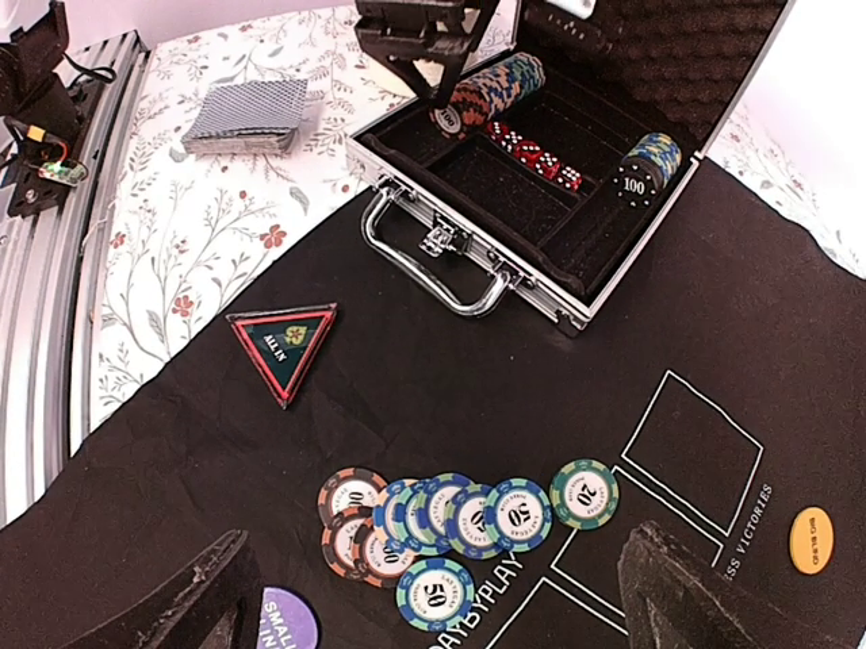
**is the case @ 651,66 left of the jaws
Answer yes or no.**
No.

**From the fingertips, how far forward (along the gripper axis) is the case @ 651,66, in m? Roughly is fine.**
About 0.31 meters along the axis.

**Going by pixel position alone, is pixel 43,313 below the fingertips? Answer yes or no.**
No.

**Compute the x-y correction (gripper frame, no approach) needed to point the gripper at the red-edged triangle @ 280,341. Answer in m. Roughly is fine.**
Go 0.09 meters left and 0.04 meters down.

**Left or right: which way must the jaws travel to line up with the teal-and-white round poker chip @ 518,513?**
Going by the photo, right.

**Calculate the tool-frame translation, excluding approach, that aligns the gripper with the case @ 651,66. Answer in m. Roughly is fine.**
Move the gripper 0.18 meters right and 0.14 meters up.

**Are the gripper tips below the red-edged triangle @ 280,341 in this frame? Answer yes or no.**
Yes.

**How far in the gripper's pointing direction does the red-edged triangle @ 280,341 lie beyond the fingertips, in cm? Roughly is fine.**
17 centimeters along the approach axis.

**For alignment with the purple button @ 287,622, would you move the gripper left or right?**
Left for the purple button @ 287,622.

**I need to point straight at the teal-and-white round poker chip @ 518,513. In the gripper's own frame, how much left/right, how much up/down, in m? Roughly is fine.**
Go 0.04 meters right and 0.10 meters down.

